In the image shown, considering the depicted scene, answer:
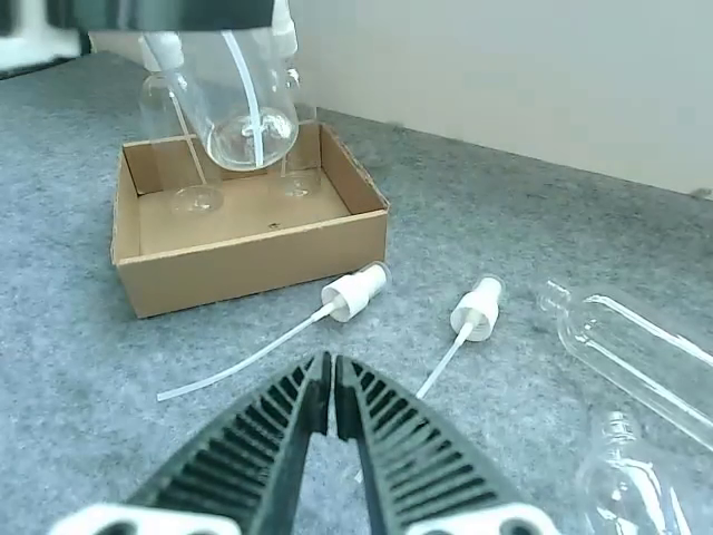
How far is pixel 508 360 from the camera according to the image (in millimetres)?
267

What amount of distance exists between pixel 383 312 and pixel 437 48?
0.265 m

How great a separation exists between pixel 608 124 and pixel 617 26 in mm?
73

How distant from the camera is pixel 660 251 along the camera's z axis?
342mm

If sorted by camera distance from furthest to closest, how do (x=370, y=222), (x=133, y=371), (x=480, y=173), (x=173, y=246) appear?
(x=480, y=173) > (x=173, y=246) > (x=370, y=222) > (x=133, y=371)

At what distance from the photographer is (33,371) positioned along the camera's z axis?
10.13 inches

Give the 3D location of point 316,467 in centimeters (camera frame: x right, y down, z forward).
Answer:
(-2.3, 8.7, 21.9)

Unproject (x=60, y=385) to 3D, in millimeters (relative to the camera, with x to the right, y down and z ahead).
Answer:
(-154, 58, 251)

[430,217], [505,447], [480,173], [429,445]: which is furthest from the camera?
[480,173]

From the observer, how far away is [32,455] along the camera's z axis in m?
0.221

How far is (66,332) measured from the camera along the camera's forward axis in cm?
27.9

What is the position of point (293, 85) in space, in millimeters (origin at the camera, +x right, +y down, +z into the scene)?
(-51, -123, 339)

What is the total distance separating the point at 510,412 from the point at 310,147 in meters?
0.263

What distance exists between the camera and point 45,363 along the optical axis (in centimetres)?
26.1

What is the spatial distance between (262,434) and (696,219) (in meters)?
0.387

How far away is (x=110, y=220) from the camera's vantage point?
366 mm

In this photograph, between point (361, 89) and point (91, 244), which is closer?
point (91, 244)

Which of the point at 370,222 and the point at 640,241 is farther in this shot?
the point at 640,241

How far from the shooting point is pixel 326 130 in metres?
0.397

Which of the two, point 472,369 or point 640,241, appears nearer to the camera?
point 472,369

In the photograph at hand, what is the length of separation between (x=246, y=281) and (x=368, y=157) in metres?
0.200

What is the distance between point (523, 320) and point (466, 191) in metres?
0.145

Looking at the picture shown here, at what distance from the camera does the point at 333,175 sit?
0.398m
